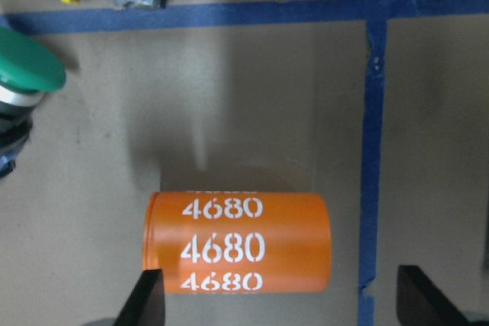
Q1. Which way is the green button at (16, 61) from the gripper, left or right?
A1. Left.

